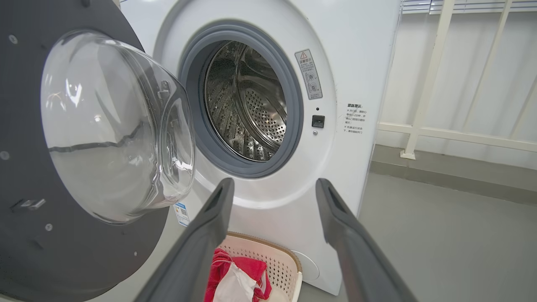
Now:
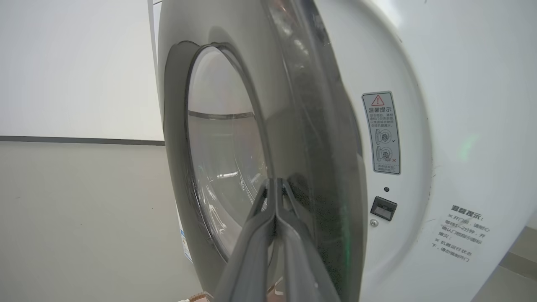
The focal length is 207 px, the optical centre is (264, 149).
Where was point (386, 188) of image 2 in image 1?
[317, 108]
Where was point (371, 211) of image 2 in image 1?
[312, 125]
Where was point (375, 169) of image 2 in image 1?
[309, 98]
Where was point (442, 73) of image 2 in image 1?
[329, 33]
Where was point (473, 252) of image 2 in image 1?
[362, 127]
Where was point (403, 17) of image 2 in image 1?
[307, 5]
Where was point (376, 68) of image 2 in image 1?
[299, 36]
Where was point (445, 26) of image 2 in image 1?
[326, 8]
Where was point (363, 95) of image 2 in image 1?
[295, 53]
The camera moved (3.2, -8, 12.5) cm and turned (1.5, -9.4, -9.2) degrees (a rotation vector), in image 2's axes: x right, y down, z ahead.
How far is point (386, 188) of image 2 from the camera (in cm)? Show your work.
Same point in image 1: (317, 108)
Lens distortion: small
Corrected for the turn = (317, 108) rotated by (-1.5, 9.4, 9.2) degrees = (361, 124)
Shift in y = 124 − 188 = -64 px
Pixels from centre = 124 − 149 = -25 px
Depth = (focal length × move down − pixels from centre × move ahead) ÷ shift = (207 × (-8) − (-25) × 12.5) ÷ (-64) = (-1656 − (-312.5)) ÷ (-64) = -1343.5 ÷ (-64) = 21.0 cm
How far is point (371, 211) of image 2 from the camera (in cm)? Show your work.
Same point in image 1: (312, 125)
Lens distortion: small
Corrected for the turn = (312, 125) rotated by (-1.5, 9.4, 9.2) degrees = (352, 141)
Shift in y = 141 − 211 = -70 px
Pixels from centre = 141 − 149 = -8 px
Depth = (focal length × move down − pixels from centre × move ahead) ÷ shift = (207 × (-8) − (-8) × 12.5) ÷ (-70) = (-1656 − (-100)) ÷ (-70) = -1556 ÷ (-70) = 22.2 cm
